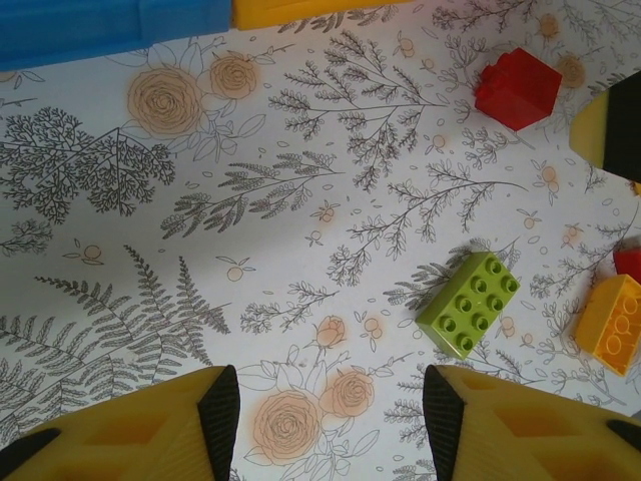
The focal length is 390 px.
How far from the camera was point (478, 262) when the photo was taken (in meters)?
0.247

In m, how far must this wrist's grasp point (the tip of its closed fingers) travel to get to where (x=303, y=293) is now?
0.136

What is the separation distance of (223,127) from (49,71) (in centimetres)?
9.2

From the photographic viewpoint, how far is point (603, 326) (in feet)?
0.855

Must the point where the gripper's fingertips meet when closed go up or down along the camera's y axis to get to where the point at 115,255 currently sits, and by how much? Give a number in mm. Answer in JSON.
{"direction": "up", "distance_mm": 27}

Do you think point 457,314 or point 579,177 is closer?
point 457,314

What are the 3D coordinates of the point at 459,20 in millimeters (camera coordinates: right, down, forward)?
(97, -158, 278)

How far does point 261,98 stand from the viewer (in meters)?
0.233

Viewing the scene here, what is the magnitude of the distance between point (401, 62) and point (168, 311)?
0.214 meters

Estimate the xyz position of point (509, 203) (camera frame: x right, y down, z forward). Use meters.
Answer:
(0.131, -0.026, 0.275)

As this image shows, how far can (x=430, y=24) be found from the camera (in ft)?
0.888

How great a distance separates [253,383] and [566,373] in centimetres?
22.1

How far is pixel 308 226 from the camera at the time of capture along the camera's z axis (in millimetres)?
234

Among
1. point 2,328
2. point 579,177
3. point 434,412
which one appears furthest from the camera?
point 579,177

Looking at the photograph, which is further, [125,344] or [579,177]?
[579,177]

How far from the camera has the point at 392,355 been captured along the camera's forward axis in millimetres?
241

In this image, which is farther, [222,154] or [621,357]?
[621,357]

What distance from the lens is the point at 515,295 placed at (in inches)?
10.62

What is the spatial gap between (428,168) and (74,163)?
0.208m

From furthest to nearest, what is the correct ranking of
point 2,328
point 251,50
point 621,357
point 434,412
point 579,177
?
point 579,177, point 621,357, point 251,50, point 2,328, point 434,412

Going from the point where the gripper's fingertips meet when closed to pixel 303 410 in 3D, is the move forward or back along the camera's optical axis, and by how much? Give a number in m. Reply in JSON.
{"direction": "forward", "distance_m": 0.129}

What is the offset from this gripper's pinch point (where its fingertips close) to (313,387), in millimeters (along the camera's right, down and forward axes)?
(-8, 50, 132)

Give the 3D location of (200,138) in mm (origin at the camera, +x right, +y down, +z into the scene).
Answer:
(-70, -58, 221)

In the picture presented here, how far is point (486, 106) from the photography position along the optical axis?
270 millimetres

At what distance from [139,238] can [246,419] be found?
114mm

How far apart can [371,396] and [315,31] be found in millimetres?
229

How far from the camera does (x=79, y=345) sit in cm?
19.5
